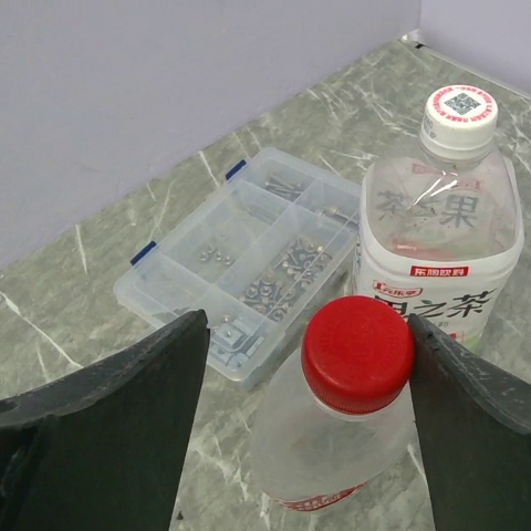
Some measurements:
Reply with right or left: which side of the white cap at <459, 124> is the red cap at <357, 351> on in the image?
Left.
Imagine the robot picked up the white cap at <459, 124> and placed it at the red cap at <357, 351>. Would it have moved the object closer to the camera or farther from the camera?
Closer.
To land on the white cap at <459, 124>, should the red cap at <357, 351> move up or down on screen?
Up.
